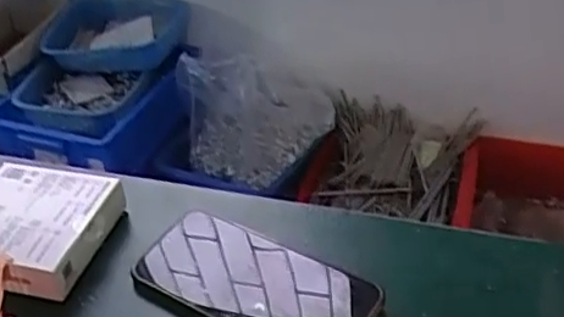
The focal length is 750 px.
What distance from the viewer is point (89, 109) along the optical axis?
1395mm

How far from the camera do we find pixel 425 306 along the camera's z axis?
18.56 inches

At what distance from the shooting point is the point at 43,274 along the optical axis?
1.576ft

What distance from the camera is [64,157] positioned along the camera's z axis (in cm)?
134.6

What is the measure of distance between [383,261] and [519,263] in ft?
0.303

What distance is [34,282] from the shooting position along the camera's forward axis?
48.3 centimetres

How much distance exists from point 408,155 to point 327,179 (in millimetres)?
157

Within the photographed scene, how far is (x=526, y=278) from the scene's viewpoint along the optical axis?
501 millimetres

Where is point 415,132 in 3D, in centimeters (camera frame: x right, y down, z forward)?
(28.3, -5.5, 159.5)

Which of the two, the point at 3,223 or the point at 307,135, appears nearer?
the point at 3,223

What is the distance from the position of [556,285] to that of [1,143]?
3.597 feet

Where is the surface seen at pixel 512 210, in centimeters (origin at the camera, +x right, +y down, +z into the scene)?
(45.5, 10.3, 149.7)

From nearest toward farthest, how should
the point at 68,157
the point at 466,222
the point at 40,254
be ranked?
the point at 40,254 < the point at 68,157 < the point at 466,222

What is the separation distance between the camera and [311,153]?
4.800 ft

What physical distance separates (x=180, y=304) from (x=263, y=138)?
0.960 metres

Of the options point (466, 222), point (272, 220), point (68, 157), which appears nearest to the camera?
point (272, 220)

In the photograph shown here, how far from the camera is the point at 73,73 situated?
145.8cm

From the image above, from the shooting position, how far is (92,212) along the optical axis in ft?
1.672

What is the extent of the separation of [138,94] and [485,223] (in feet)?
2.445

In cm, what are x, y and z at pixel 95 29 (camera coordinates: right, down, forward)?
(-36.9, -25.5, 147.4)

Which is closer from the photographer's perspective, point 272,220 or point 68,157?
point 272,220

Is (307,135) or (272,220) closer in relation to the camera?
(272,220)

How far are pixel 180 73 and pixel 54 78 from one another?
26.8cm
